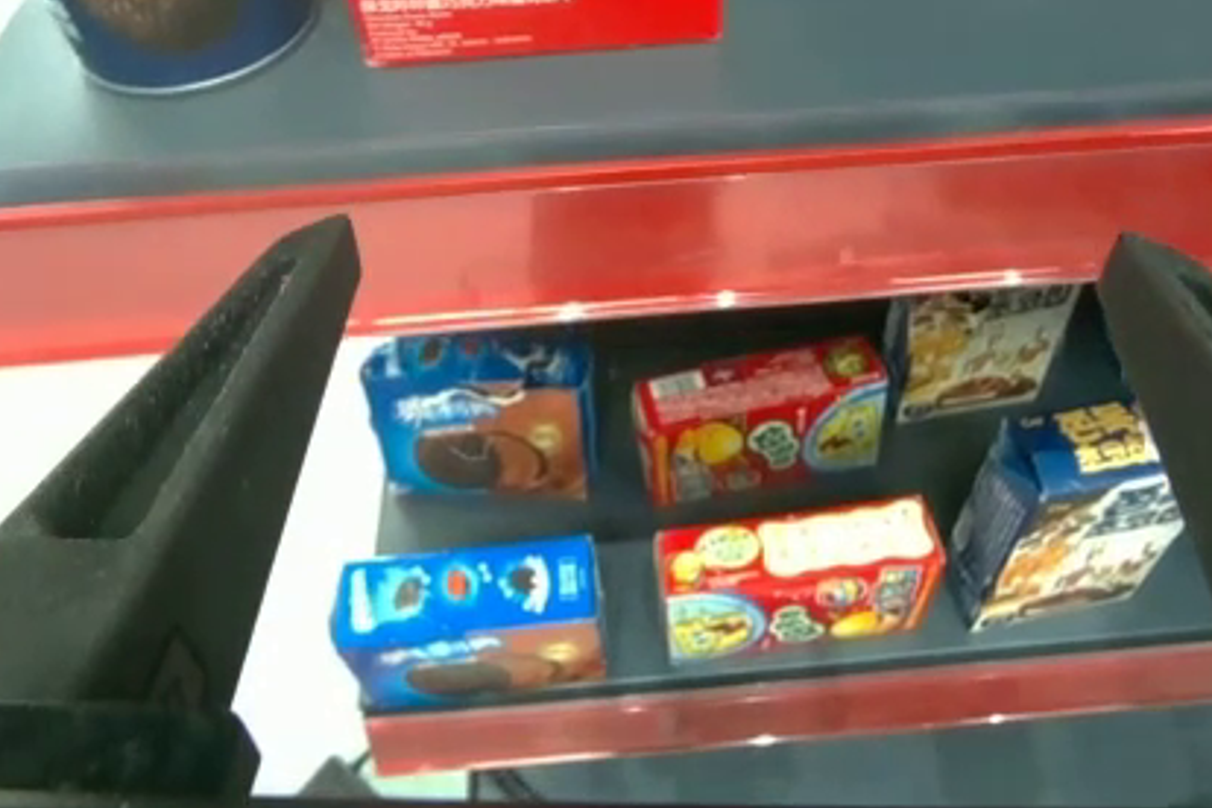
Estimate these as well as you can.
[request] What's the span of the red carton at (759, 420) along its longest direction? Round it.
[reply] About 14 cm.
